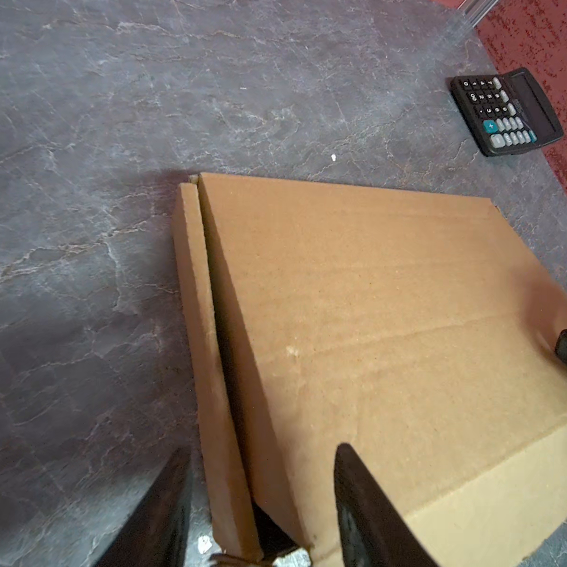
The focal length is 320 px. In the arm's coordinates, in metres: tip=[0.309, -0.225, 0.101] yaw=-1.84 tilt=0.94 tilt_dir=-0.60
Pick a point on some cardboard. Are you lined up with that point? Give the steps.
Cardboard: at (391, 313)
Spot straight below the gripper: (221, 456)
Offset right in the picture ≈ 0.085 m
Offset up in the picture ≈ 0.060 m
Picture right, in the arm's axes = (cos(yaw), sin(yaw)) = (cos(-1.84), sin(-1.84)) = (-0.266, -0.964)
Picture up, in the arm's axes = (-sin(yaw), cos(yaw)) = (0.964, -0.266)
Move = offset right × picture right + offset up × picture up = 0.085 × (-0.266, -0.964) + 0.060 × (0.964, -0.266) = (0.035, -0.098) m
Target = tip + move = (0.309, -0.225) + (0.035, -0.098) = (0.344, -0.323) m
Length of the move = √(0.035² + (-0.098)²) = 0.104 m
Lined up (within 0.02 m)? 0.104 ≥ 0.02, so no
